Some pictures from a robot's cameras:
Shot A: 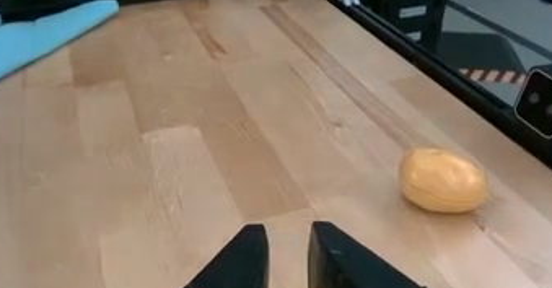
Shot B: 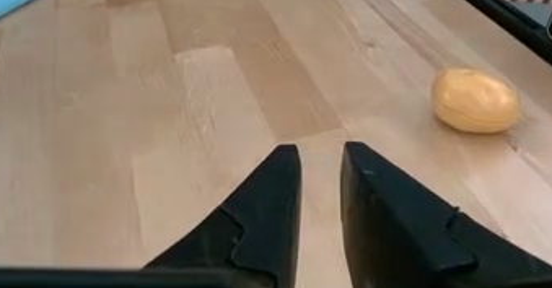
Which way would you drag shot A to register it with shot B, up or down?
Up

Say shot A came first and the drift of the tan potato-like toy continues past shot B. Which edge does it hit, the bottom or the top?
The top

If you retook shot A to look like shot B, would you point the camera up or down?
Down

